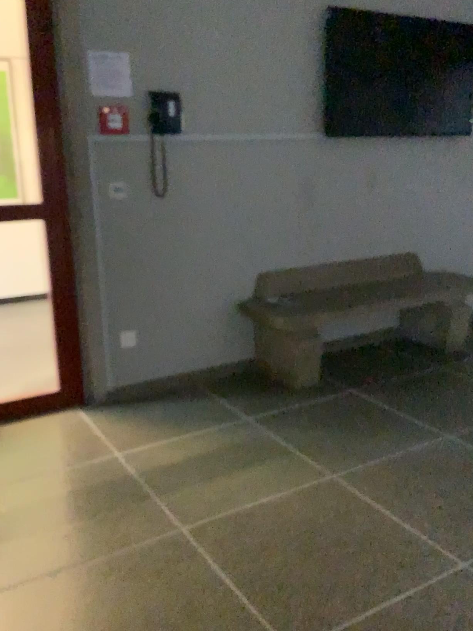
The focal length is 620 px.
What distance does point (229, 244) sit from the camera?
3.67m

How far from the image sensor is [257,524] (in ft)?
7.49

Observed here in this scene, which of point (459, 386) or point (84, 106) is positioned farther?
point (459, 386)

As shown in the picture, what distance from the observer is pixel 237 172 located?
11.8 ft

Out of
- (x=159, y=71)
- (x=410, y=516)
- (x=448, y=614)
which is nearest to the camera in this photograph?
(x=448, y=614)

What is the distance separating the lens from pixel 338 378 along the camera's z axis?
12.2ft

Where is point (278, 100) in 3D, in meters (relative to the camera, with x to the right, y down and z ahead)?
(0.24, -1.26, 3.63)

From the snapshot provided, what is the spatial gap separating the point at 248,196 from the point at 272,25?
97 cm

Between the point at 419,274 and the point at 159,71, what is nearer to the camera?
the point at 159,71

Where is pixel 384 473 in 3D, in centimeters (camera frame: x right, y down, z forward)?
(62, 66, 262)

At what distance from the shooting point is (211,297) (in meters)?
3.69

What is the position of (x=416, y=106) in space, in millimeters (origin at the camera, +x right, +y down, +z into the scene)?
(1189, -1379, 4065)

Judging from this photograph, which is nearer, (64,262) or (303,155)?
(64,262)

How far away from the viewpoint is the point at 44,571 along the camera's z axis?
2.05 meters

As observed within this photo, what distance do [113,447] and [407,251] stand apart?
2556mm

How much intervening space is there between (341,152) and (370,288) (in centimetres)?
88

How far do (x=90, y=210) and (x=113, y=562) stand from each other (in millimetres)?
1805

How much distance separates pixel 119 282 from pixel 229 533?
1605 millimetres

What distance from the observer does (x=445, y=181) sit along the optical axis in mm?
4420

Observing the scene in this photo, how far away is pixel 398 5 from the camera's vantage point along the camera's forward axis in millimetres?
3915

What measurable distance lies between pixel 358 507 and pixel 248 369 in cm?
158

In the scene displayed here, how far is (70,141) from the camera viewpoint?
10.3 ft

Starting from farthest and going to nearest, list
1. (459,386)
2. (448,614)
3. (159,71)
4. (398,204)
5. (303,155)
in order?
(398,204) → (303,155) → (459,386) → (159,71) → (448,614)
